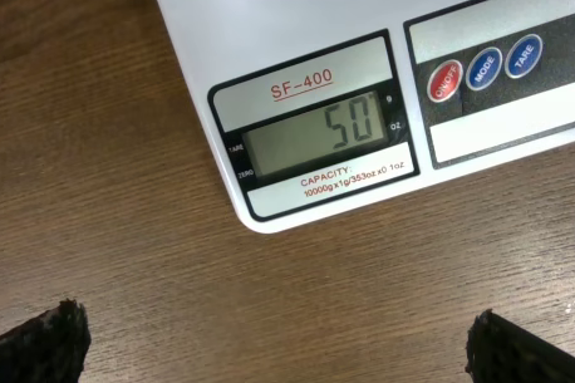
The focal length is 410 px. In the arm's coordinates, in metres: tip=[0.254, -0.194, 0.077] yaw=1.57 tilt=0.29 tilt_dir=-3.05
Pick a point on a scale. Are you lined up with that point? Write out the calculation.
Scale: pixel (387, 99)
Going straight down, the gripper lands at: (288, 231)
Gap right in the image ≈ 0.035 m
Gap up in the image ≈ 0.057 m
Image right, in the arm's axes = (cos(yaw), sin(yaw)) = (cos(1.57), sin(1.57)) = (0.001, 1.000)
Image up, in the arm's axes = (-sin(yaw), cos(yaw)) = (-1.000, 0.001)
Move = gap right × image right + gap up × image up = 0.035 × (0.001, 1.000) + 0.057 × (-1.000, 0.001) = (-0.057, 0.035) m
Target = tip + move = (0.254, -0.194) + (-0.057, 0.035) = (0.197, -0.159) m
Distance to move = √((-0.057)² + 0.035²) = 0.067 m
Lined up (within 0.02 m)? 0.067 ≥ 0.02, so no
